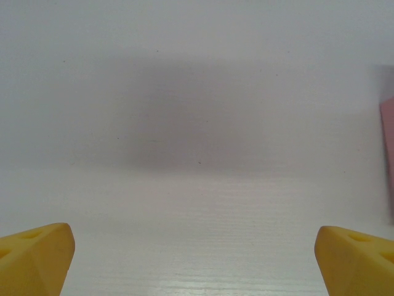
The pink box at 388,142 - right of the hand or not?
a: No b: Yes
b
